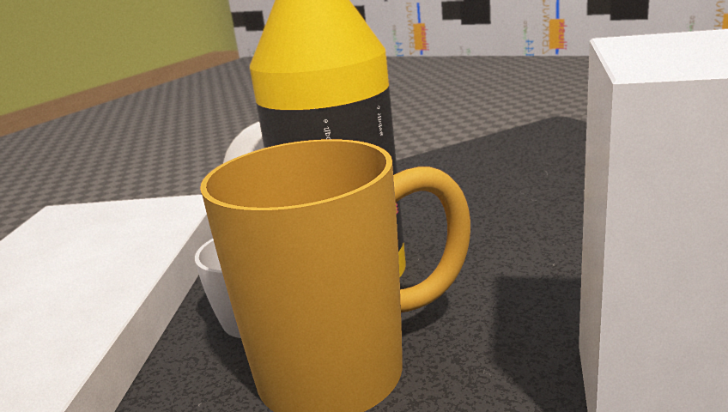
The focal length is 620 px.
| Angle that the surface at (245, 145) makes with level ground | 38 degrees |
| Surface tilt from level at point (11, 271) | 0 degrees |
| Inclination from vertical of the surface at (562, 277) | 90 degrees |
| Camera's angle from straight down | 66 degrees |
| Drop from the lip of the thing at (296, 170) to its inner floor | 89 mm |
